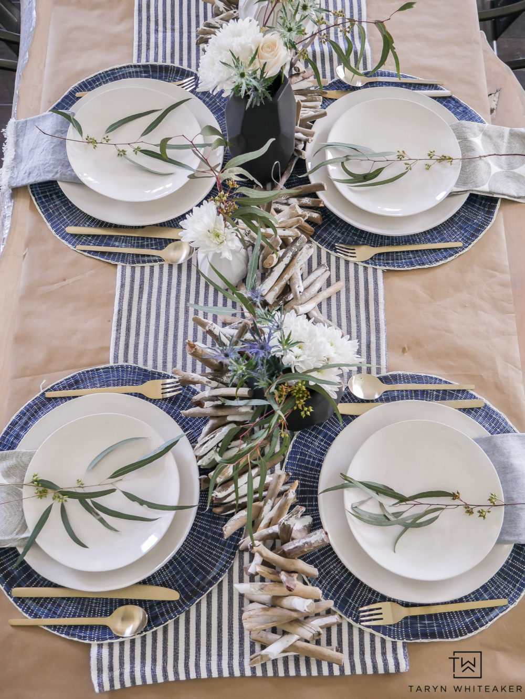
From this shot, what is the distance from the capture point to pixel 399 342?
3.34 ft

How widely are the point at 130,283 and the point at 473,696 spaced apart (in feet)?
3.03

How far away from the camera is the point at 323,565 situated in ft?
2.82

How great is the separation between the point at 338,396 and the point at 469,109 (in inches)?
30.1

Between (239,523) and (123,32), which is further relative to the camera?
(123,32)

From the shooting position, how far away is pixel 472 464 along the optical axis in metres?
0.87

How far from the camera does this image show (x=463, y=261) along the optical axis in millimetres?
1060

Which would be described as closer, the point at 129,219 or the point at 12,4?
the point at 129,219

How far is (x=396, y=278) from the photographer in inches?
41.3

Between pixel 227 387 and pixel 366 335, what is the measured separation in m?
0.33

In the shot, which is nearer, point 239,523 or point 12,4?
point 239,523

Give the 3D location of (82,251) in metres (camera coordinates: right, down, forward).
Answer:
(-0.35, -0.19, 1.03)

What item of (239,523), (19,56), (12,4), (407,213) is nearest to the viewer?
(239,523)

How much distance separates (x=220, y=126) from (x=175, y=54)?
0.24m

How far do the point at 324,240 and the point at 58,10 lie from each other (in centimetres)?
83

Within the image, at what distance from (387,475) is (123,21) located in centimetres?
115

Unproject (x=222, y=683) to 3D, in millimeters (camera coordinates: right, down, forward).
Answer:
(-63, 534, 843)

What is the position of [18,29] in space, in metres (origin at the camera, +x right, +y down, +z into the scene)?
(-0.75, -0.99, 1.63)

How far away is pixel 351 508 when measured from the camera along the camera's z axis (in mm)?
852

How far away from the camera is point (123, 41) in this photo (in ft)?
3.92

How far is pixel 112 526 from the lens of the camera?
0.84m

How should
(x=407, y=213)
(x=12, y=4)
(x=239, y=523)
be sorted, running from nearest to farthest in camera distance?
(x=239, y=523) → (x=407, y=213) → (x=12, y=4)

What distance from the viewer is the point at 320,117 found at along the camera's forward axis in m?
1.07
